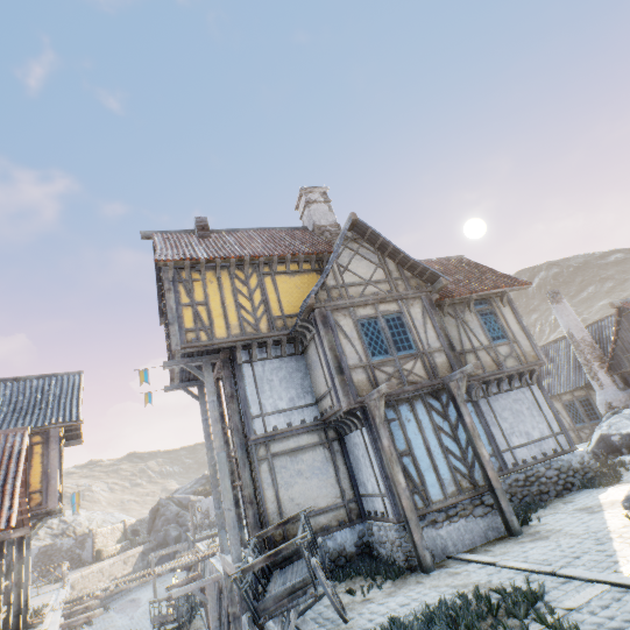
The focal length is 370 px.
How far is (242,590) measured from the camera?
24.9ft

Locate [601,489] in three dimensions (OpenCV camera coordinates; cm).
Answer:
(860, 522, 1185)

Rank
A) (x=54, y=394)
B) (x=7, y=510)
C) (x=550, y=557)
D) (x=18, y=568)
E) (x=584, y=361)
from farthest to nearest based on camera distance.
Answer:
(x=584, y=361), (x=54, y=394), (x=18, y=568), (x=7, y=510), (x=550, y=557)

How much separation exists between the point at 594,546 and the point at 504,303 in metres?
8.90

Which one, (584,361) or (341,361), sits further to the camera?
(584,361)

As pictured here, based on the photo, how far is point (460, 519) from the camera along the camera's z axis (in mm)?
9984

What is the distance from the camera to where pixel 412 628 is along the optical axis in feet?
19.3

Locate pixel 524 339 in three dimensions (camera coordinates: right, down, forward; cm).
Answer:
(786, 88, 1442)

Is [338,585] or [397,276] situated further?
[397,276]

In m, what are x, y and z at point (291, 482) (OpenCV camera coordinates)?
(-0.71, 4.92, 11.24)

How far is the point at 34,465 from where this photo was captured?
47.7ft

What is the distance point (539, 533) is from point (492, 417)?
14.2ft

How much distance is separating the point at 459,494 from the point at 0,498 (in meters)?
12.3

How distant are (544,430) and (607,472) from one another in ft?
6.38

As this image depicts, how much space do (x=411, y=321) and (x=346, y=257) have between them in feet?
9.83

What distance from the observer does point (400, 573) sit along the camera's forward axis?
928cm

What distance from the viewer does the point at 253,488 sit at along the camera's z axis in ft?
37.8

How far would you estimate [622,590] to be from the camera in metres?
5.87

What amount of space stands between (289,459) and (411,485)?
360cm

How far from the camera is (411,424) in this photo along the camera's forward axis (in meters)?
10.8

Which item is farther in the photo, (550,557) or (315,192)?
(315,192)

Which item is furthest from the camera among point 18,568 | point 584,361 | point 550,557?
point 584,361

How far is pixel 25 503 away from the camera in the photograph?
41.9 feet
